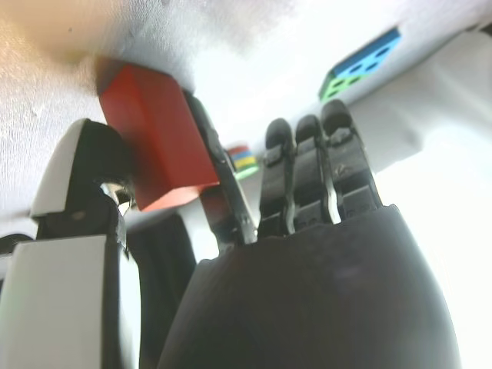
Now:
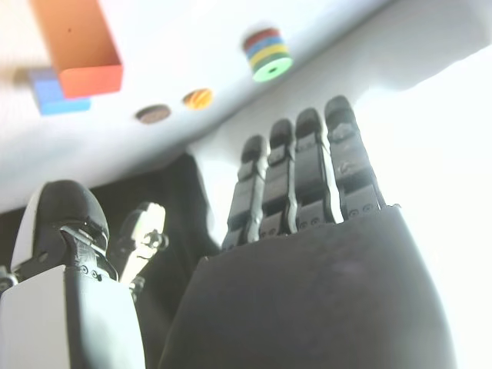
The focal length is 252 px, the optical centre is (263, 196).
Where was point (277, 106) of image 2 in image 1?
[256, 182]
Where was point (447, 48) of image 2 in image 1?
[391, 151]
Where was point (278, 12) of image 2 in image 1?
[245, 139]
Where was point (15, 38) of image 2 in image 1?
[32, 198]
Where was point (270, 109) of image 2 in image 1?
[251, 184]
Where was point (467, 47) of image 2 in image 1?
[406, 152]
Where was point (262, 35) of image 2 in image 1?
[234, 152]
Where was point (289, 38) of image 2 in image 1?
[259, 145]
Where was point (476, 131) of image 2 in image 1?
[422, 218]
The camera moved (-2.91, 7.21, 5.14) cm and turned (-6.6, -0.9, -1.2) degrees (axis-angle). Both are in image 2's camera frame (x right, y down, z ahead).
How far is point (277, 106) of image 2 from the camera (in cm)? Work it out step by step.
In image 1: (256, 182)
Lens distortion: small
Without the rotation = (256, 182) rotated by (6.6, 0.9, 1.2) degrees = (261, 152)
Disparity in y = 152 − 106 = 46 px
Pixels from centre = 152 − 196 = -44 px
Depth = (focal length × move down − pixels from centre × move ahead) ÷ disparity = (252 × 7.21 − (-44) × 5.14) ÷ 46 = (1816.92 − (-226.16)) ÷ 46 = 2043.08 ÷ 46 = 44.4 cm
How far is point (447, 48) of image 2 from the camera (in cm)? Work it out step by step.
In image 1: (391, 151)
Lens distortion: small
Without the rotation = (391, 151) rotated by (6.6, 0.9, 1.2) degrees = (401, 123)
Disparity in y = 123 − 48 = 75 px
Pixels from centre = 123 − 196 = -73 px
Depth = (focal length × move down − pixels from centre × move ahead) ÷ disparity = (252 × 7.21 − (-73) × 5.14) ÷ 75 = (1816.92 − (-375.22)) ÷ 75 = 2192.14 ÷ 75 = 29.2 cm
